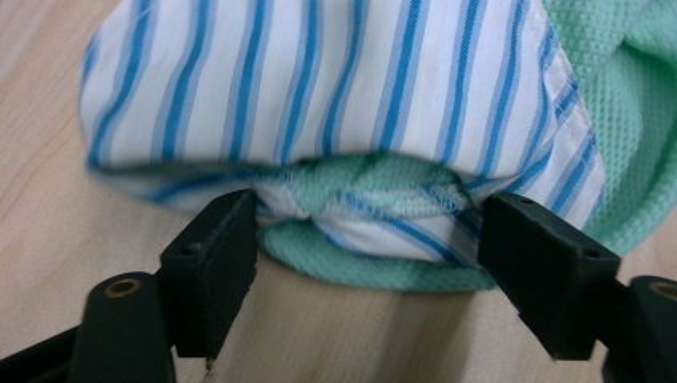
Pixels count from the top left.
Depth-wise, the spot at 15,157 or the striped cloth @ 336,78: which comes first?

The striped cloth @ 336,78

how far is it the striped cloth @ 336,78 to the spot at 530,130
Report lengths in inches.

1.9 in

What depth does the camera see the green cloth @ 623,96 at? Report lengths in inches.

4.0 in

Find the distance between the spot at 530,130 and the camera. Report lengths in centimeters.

8.5 cm

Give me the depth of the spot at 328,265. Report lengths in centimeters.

10.5 cm

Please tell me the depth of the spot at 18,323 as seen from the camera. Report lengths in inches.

3.9 in

